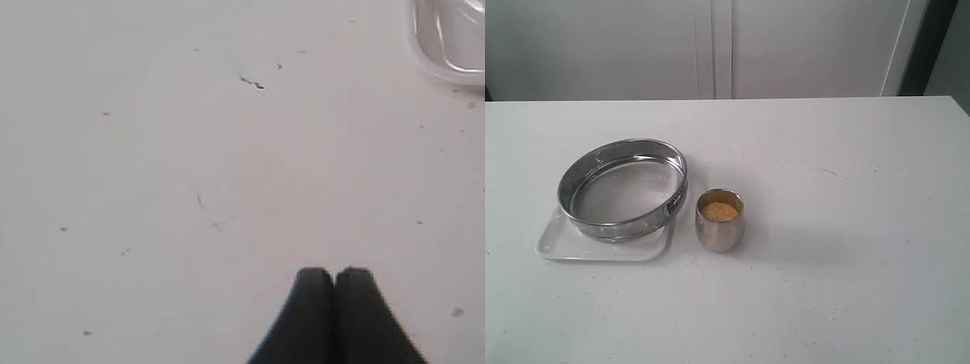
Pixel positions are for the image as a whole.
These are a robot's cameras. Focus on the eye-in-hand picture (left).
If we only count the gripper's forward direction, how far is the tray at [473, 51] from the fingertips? 213 millimeters
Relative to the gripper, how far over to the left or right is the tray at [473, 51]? Right by 70 millimeters
